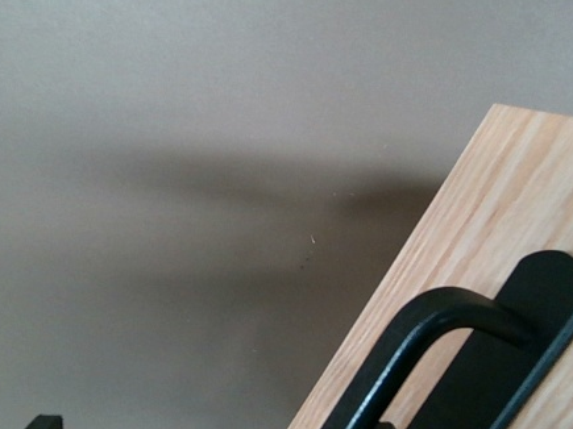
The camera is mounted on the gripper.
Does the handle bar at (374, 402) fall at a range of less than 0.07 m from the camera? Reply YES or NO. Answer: NO
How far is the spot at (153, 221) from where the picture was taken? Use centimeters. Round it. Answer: Approx. 37 cm
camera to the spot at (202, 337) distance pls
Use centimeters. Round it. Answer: Approx. 40 cm
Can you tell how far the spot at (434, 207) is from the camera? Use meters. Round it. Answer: Approx. 0.21 m
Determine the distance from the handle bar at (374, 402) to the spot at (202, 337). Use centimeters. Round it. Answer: Approx. 29 cm
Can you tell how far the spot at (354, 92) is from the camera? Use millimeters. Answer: Approx. 365 mm
